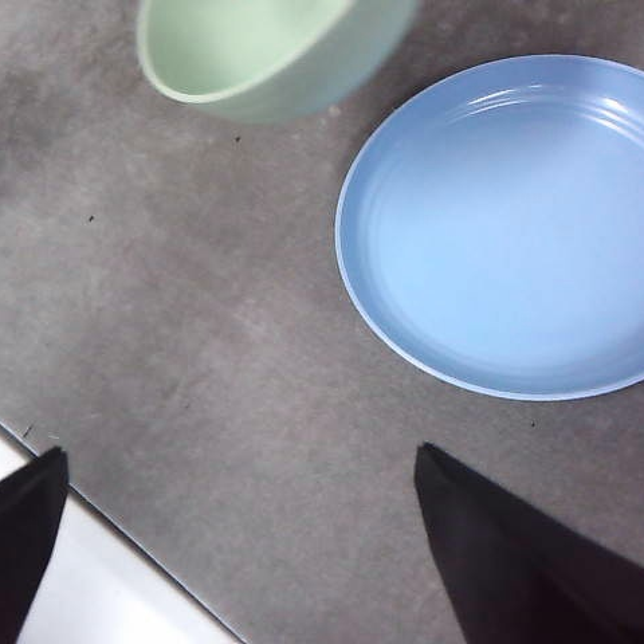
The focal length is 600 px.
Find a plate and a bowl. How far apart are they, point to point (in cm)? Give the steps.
Plate: pixel (513, 227), depth ≈ 34.3 cm
Bowl: pixel (263, 52), depth ≈ 35.2 cm
Offset in the image plane ≈ 17.4 cm
Depth offset = 35.2 − 34.3 = 0.9 cm
Straight-line distance = √(offset in the image plane² + depth offset²) = √(17.4² + 0.9²) = 17.4 cm
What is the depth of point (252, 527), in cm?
33.8
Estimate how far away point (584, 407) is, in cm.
30.5
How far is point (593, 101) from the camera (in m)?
0.35
